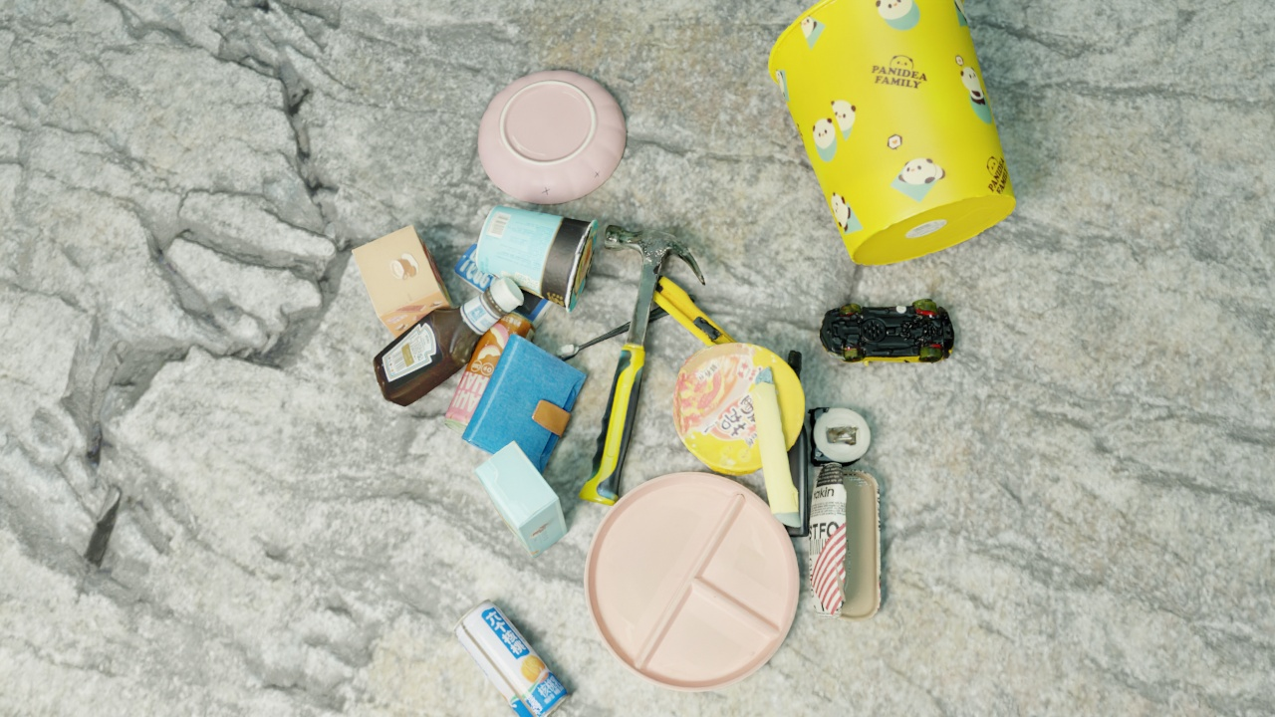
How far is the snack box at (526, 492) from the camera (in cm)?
94.7
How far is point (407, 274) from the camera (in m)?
1.036
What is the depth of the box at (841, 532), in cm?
97.0
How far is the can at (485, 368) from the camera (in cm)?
105.3
